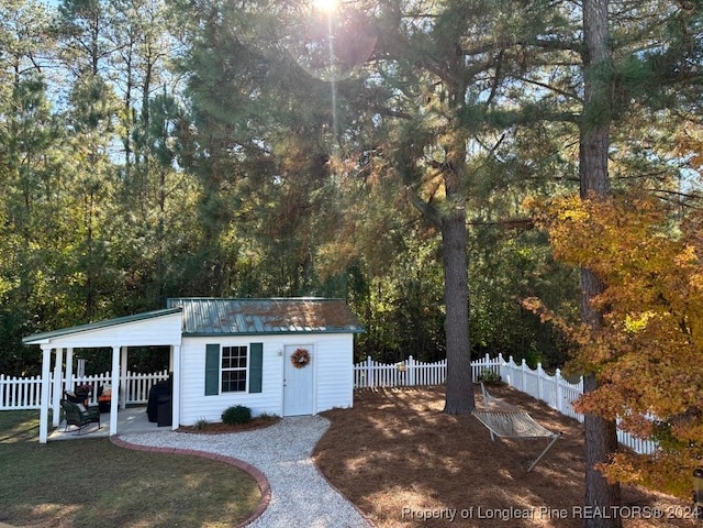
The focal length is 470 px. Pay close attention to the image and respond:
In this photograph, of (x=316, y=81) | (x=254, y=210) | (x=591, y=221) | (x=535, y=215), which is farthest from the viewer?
(x=254, y=210)

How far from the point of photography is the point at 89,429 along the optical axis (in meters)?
9.62

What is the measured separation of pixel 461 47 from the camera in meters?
8.30

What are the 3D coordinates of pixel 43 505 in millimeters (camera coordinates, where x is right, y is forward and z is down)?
(-3840, 5844, 3005)

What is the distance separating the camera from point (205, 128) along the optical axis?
10906 millimetres

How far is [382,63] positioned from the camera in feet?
28.3

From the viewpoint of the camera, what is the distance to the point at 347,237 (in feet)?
32.0

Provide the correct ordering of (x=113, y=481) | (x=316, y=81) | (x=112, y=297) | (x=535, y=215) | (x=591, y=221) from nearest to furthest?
(x=591, y=221), (x=535, y=215), (x=113, y=481), (x=316, y=81), (x=112, y=297)

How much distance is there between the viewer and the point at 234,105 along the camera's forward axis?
321 inches

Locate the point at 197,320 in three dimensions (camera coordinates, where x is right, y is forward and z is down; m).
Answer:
(-3.36, 10.20, 1.23)

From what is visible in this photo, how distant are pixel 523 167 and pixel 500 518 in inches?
178

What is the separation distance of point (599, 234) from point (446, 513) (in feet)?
11.8

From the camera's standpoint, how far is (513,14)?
250 inches

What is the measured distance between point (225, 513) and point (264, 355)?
4.85 m

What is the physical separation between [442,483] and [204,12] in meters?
8.21

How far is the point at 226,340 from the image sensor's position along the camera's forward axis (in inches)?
397

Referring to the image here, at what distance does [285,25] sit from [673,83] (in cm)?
553

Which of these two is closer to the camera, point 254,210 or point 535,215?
point 535,215

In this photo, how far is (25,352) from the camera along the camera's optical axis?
13.3 metres

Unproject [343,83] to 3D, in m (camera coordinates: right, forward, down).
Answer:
(-0.14, 8.20, -3.16)

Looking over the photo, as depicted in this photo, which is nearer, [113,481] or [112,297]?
[113,481]

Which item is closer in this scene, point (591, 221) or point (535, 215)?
point (591, 221)

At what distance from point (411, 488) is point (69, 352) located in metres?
7.96
